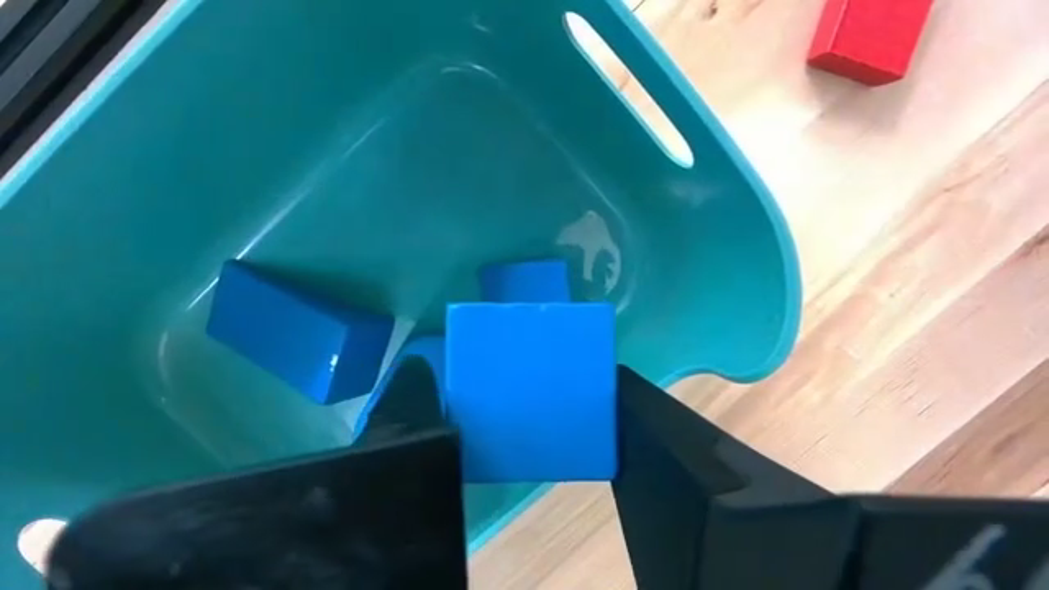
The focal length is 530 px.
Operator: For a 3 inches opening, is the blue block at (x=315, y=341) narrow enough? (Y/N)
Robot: Y
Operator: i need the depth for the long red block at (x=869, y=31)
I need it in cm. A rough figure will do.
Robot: 17 centimeters
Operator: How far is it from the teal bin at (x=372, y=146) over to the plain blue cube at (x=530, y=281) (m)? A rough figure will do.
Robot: 0.07 meters
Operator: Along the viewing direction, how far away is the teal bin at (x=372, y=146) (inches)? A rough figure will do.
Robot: 7 inches
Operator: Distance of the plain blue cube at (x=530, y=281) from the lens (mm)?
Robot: 179 millimeters
